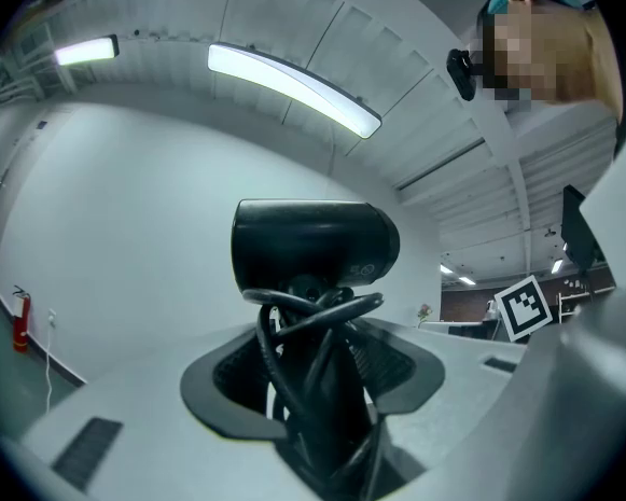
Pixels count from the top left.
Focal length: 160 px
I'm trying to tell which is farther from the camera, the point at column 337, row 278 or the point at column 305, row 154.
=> the point at column 305, row 154
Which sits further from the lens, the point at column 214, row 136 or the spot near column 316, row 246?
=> the point at column 214, row 136
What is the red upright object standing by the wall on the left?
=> It is a fire extinguisher.
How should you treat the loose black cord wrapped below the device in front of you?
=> Move slowly around it so that the cord doesn't snag or get pulled.
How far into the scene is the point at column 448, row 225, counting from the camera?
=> 2.199 meters
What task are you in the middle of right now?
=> The photo doesn't make a task clear, as nothing is plainly being gripped or worked on.
